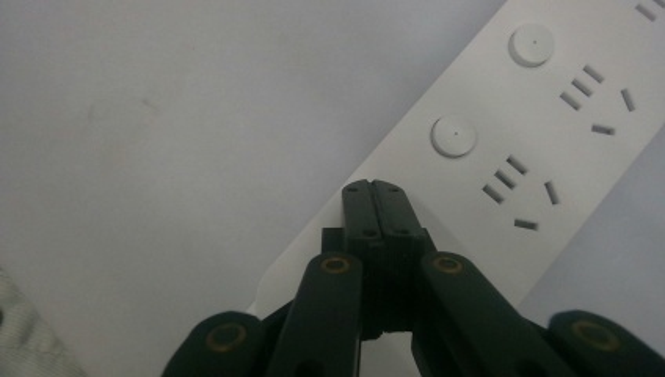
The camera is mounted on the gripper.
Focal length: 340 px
From the camera, how far is point 129,33? No need to be exact. Don't use digits.
Answer:
fifteen centimetres
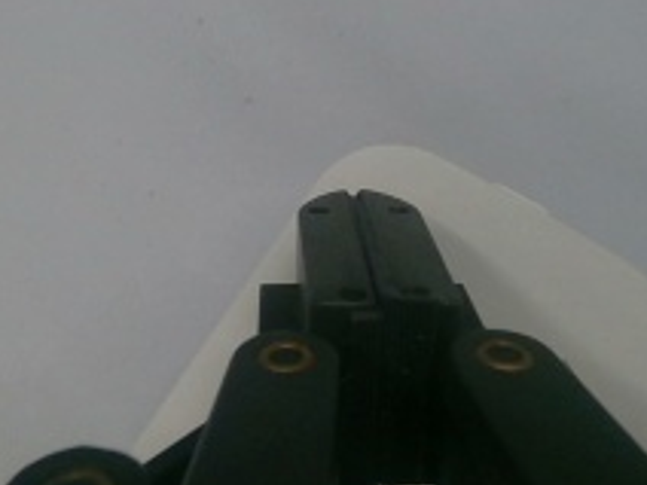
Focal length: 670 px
From the camera, how far is point 303,437? No need to be exact. Don't use digits.
Answer:
six centimetres
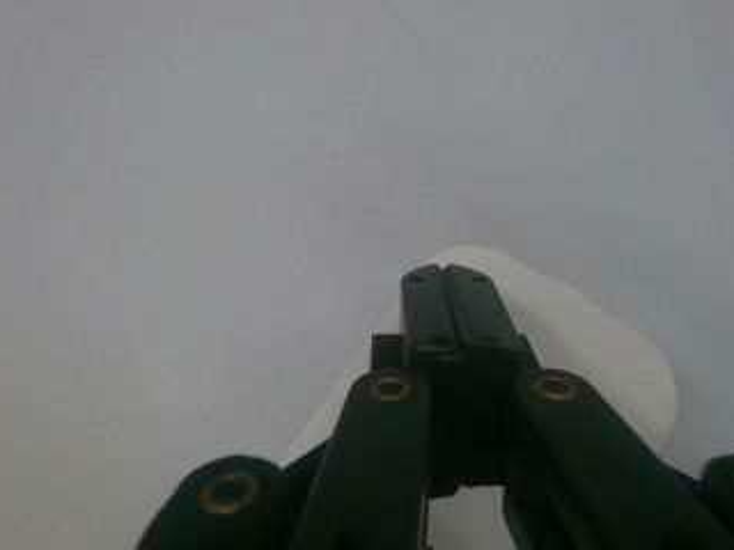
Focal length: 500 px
From the camera, how far is point 388,152? No need to be exact. Don't use digits.
Answer:
seventeen centimetres
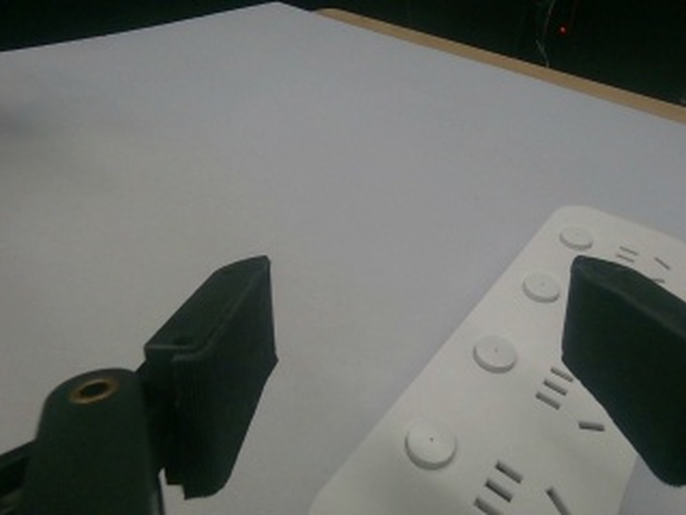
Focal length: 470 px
From the camera, how far is point 614,344? No need to be exact. Don't use digits.
Answer:
eight centimetres
